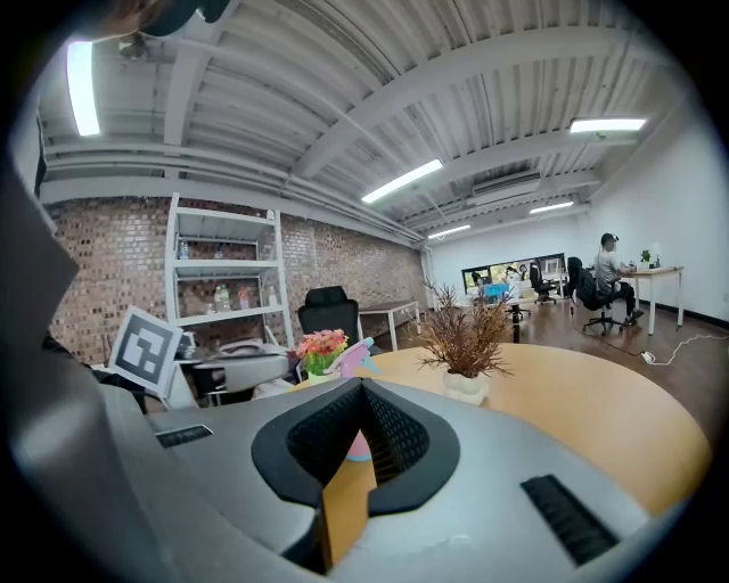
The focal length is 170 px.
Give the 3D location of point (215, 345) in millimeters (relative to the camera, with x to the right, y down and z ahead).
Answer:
(-2033, 771, 1857)

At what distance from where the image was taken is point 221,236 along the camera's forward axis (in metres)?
1.920

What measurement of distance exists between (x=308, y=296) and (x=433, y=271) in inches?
216.93

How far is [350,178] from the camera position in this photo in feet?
9.387

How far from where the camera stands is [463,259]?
5.387 m

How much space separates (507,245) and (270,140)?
6270 mm

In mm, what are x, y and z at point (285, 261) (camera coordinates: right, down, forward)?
(-1258, -445, 2571)

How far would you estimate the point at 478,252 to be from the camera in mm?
4993

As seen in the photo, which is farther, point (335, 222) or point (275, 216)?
point (335, 222)

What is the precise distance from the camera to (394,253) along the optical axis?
5012 millimetres

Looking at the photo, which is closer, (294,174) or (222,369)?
(222,369)

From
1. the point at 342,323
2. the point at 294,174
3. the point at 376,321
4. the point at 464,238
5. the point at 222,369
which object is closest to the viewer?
the point at 222,369

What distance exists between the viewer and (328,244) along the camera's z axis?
322.3 cm

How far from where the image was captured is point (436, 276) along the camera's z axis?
609.5 cm

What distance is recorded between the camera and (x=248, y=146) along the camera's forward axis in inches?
65.94

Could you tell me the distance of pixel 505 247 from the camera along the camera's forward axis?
14.369 feet

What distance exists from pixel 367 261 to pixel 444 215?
2.633m

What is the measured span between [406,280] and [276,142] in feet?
15.327

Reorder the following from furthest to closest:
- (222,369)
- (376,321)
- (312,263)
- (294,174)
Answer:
(376,321) > (312,263) > (294,174) > (222,369)

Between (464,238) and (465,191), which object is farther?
(464,238)

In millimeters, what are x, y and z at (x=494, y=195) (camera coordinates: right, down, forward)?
(3023, -2185, 3131)

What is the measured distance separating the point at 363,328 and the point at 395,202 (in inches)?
112.28

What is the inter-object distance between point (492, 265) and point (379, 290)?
12.589 feet
